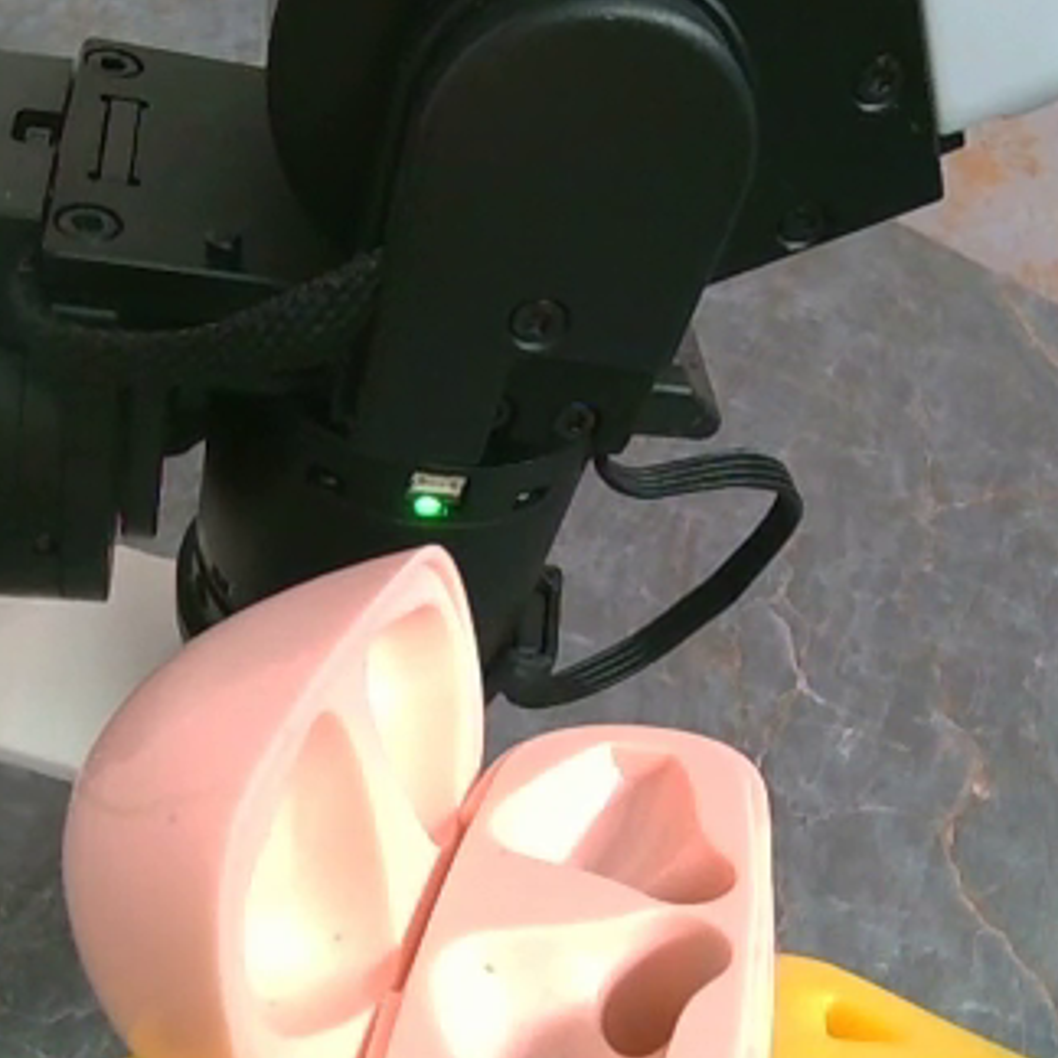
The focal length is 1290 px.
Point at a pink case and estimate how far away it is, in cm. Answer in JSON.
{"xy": [566, 1033], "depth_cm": 7.3}
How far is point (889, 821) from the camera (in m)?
0.402
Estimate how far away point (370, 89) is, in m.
0.123
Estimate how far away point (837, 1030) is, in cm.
8.0
